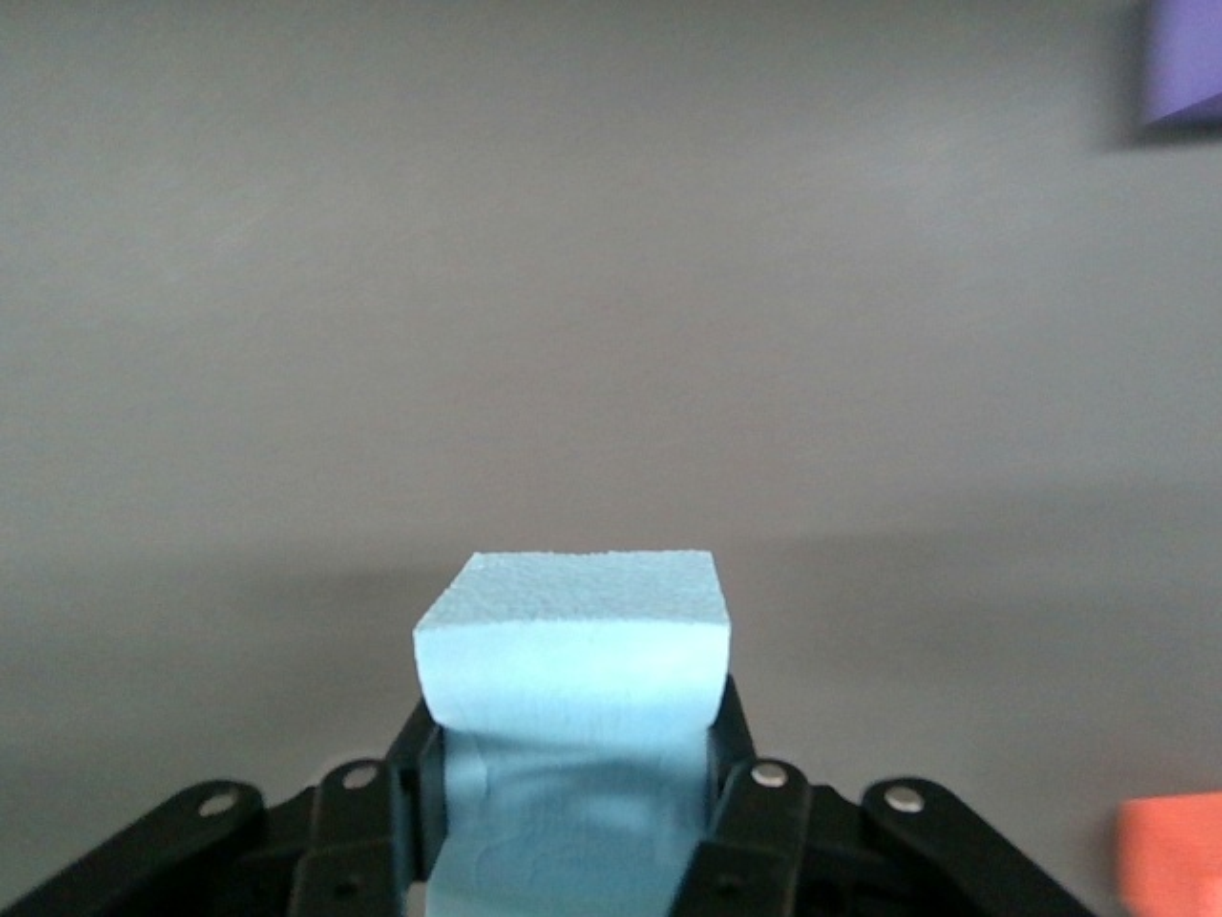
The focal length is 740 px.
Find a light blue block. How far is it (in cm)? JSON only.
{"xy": [569, 669], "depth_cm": 13.0}
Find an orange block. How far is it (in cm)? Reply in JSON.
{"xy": [1169, 831], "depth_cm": 38.1}
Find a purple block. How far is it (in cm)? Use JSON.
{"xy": [1177, 39], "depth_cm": 33.0}
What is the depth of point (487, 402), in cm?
36.7
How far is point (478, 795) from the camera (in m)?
0.13
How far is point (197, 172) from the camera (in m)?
0.35
